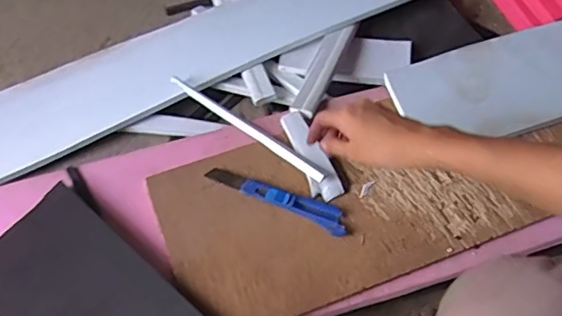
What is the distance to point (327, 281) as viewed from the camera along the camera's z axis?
1.869 feet

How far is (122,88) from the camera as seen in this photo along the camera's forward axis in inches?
30.35

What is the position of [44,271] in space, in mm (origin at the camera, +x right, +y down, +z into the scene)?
(-264, 128, 569)

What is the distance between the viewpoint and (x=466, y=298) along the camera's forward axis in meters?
0.301

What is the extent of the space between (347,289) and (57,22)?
0.650m

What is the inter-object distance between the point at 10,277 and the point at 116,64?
0.350m

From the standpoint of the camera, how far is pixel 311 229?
0.594 meters

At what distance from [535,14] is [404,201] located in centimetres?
37.2

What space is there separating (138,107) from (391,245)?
418mm

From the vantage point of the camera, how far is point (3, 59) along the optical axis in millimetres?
836

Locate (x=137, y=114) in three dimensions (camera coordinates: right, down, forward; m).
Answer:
(-0.210, -0.062, 0.762)

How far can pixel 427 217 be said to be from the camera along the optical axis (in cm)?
60.8

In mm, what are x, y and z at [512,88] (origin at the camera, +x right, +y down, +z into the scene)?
(319, -94, 721)

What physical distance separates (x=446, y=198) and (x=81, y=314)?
0.437 meters

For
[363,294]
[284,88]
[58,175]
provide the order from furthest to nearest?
[284,88] > [58,175] > [363,294]

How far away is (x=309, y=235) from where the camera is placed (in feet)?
1.940

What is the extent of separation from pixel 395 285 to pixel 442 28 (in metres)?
0.426

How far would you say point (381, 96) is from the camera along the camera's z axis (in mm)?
710

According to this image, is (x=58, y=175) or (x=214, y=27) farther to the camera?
(x=214, y=27)

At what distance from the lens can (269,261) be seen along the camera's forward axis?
58.1 cm

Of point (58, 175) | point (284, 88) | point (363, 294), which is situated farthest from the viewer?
point (284, 88)

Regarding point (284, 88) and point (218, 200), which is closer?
point (218, 200)
